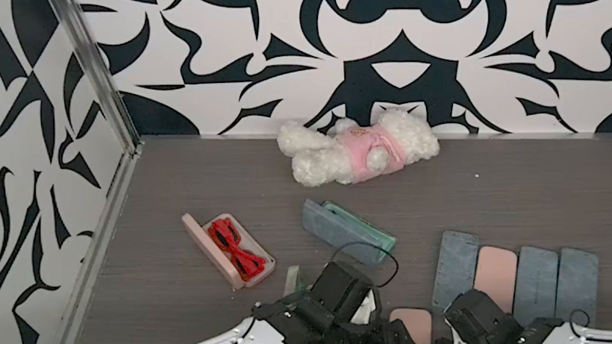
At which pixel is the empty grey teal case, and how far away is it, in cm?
(353, 234), 97.4 cm
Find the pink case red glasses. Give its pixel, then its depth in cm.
(244, 262), 101.7 cm
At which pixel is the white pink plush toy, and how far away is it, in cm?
(348, 151), 107.8 cm
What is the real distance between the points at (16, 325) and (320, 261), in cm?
49.4
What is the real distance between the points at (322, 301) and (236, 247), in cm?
39.7
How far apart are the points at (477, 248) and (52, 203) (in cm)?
75.4
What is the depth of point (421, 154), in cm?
110.7
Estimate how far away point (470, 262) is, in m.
1.00
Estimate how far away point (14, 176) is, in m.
0.88
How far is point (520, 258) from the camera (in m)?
1.00
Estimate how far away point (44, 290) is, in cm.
96.1
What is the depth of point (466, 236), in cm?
102.7
